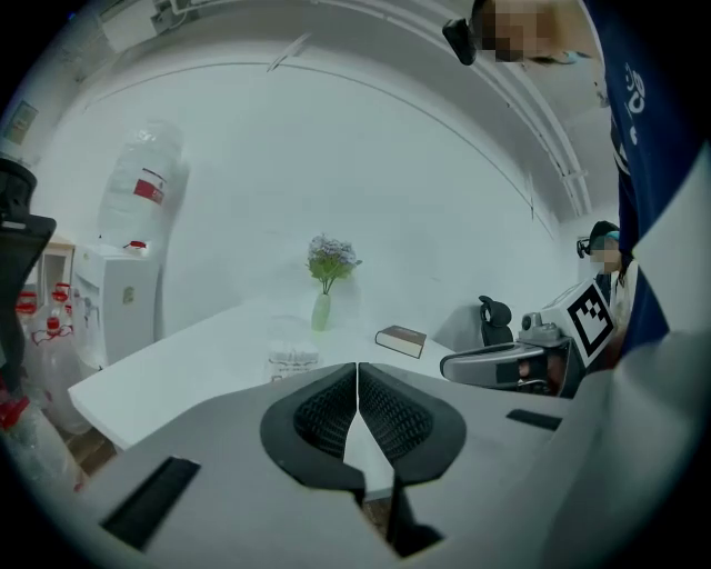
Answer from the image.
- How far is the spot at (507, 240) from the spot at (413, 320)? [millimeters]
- approx 1109 millimeters
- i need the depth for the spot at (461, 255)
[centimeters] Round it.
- I'd say 92 centimeters.
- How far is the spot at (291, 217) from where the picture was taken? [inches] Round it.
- Somewhere near 26 inches.
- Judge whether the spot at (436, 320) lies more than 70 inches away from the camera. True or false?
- false
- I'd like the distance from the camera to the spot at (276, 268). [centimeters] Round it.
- The depth is 65 centimeters.
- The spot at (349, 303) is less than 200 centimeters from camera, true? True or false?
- true
